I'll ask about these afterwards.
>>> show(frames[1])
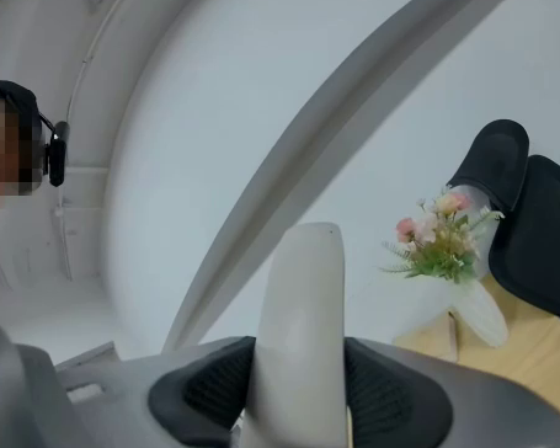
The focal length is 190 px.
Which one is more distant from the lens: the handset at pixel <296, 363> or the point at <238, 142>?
The point at <238, 142>
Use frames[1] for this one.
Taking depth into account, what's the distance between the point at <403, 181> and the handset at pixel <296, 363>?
Approximately 0.634 m
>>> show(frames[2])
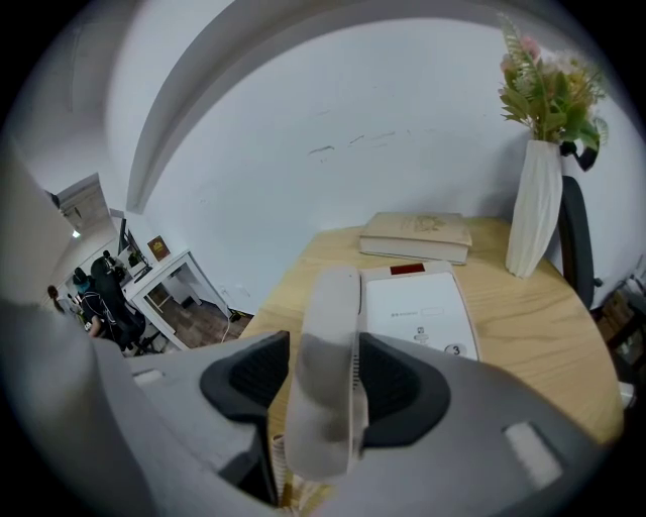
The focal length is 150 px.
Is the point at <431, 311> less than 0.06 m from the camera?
No
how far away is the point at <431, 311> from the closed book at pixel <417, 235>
Approximately 0.183 m
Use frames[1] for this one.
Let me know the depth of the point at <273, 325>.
Approximately 0.099 m
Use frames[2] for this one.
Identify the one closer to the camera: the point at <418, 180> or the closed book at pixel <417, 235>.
The closed book at pixel <417, 235>
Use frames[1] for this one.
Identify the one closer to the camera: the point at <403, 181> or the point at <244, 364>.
The point at <244, 364>
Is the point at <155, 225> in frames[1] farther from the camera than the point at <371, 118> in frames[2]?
Yes
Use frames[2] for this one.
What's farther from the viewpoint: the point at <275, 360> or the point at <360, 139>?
The point at <360, 139>
